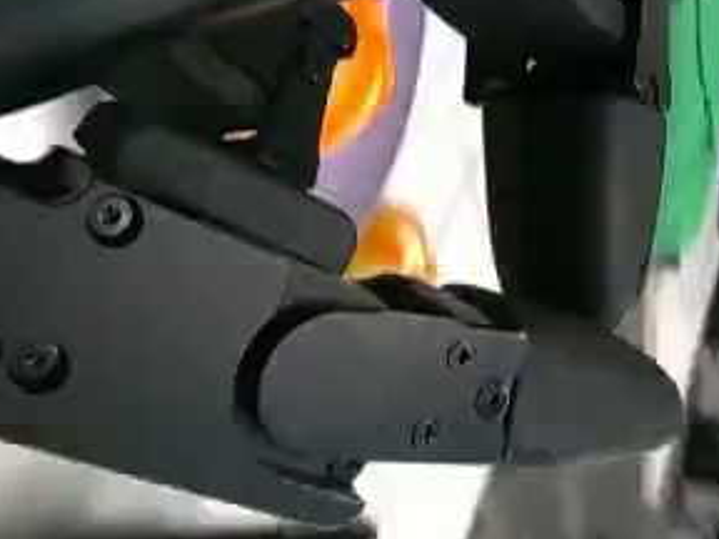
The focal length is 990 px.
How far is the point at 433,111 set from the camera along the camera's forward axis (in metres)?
0.518

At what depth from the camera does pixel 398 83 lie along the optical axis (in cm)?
43.3

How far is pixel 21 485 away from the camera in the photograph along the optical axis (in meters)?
0.307

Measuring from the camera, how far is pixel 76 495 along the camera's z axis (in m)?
0.329

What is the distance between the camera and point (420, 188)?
520 mm

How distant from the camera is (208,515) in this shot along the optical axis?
1.295 ft

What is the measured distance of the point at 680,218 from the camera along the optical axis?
0.818 meters
